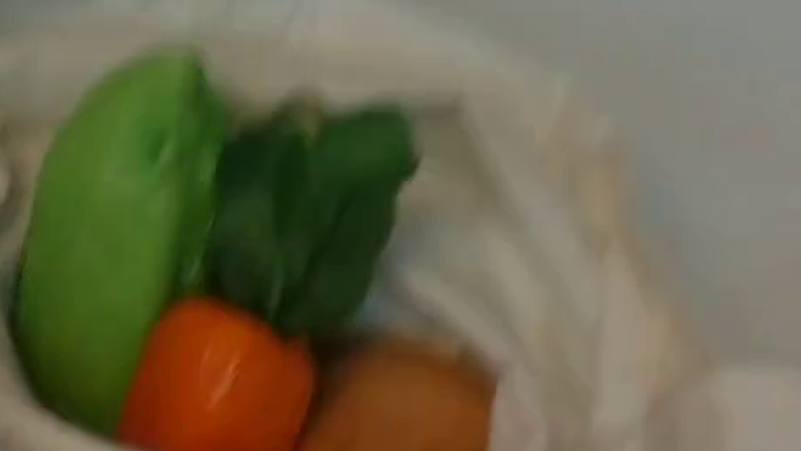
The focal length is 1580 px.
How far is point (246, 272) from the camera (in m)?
0.331
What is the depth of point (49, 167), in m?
0.345
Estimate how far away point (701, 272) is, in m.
0.449
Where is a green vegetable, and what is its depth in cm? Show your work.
Position in the image: (125, 181)
Opposite edges: (30, 211), (201, 258)
Size in the image = sqrt((201 - 30)^2 + (258 - 211)^2) = 177 px
Actual size: about 4.0 cm
Depth = focal length * actual size / size in the image = 1580 * 4.0 / 177 = 35.7 cm
